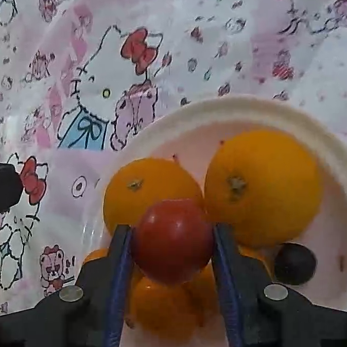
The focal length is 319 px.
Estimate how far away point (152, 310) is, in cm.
16.1
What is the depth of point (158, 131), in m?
0.222
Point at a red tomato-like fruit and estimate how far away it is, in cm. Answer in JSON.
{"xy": [172, 241], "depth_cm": 10.8}
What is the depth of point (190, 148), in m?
0.215
